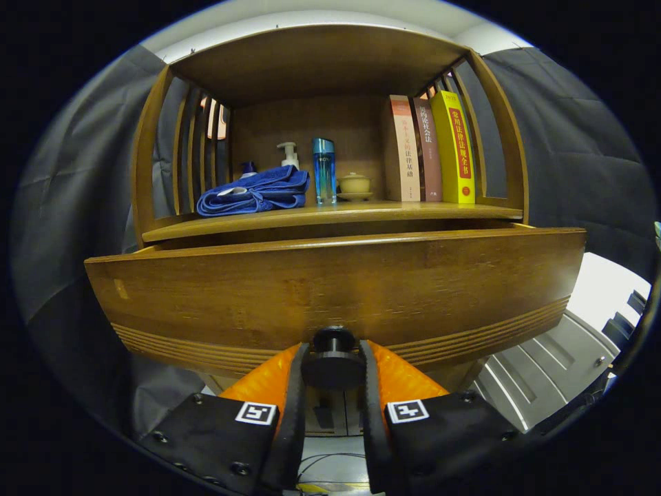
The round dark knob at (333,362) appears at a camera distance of 10.9 centimetres.
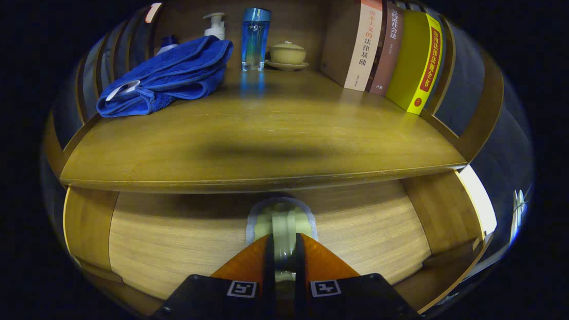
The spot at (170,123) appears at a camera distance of 12.3 centimetres.
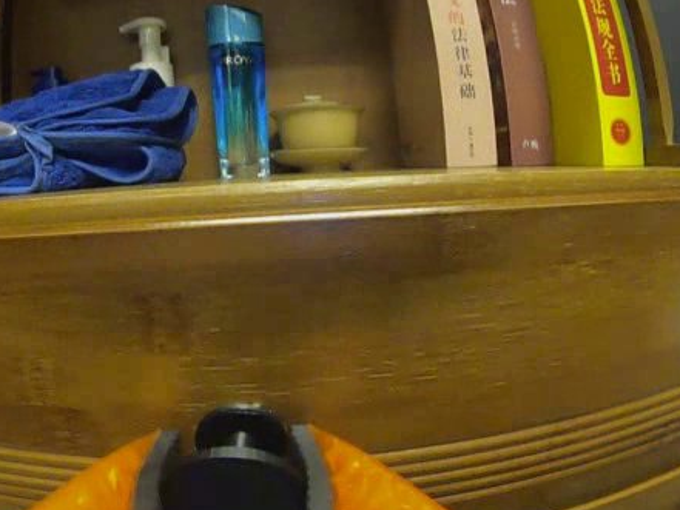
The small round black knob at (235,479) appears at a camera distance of 11.3 centimetres.
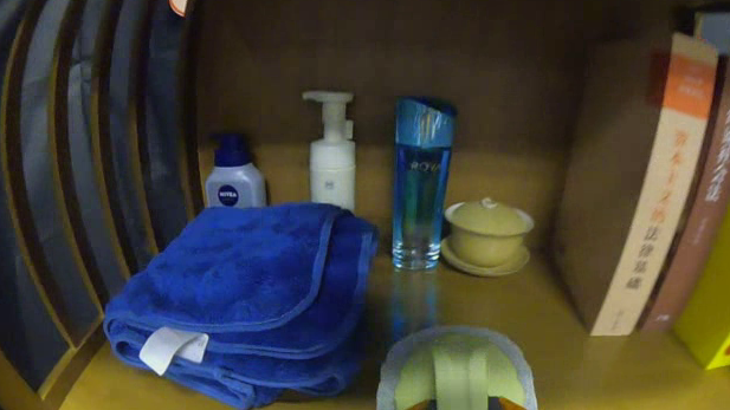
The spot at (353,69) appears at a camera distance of 38.3 centimetres.
